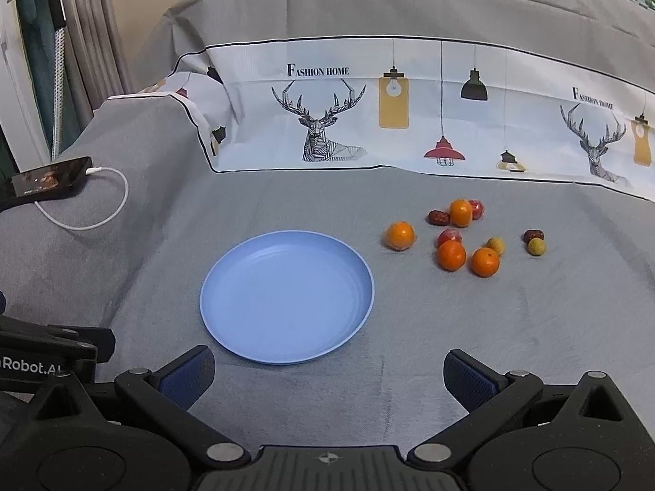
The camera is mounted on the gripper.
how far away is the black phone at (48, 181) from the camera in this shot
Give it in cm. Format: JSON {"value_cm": 33.2}
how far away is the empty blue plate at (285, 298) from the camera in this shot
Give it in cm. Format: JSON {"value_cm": 40.2}
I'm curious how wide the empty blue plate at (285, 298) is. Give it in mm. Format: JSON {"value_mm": 201}
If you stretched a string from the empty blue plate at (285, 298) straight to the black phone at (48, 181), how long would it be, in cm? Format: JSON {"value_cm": 34.7}
